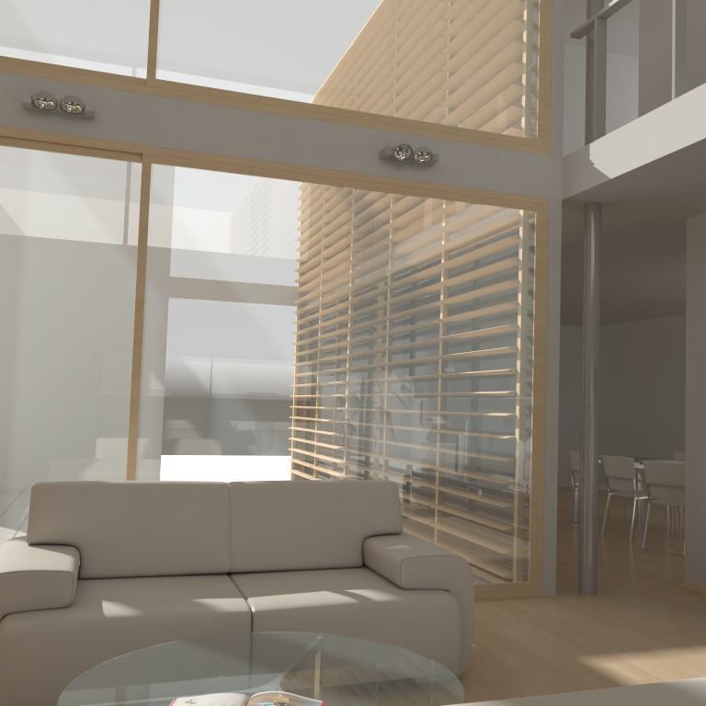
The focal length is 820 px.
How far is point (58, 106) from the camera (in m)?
4.429
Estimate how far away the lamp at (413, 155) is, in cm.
518.2
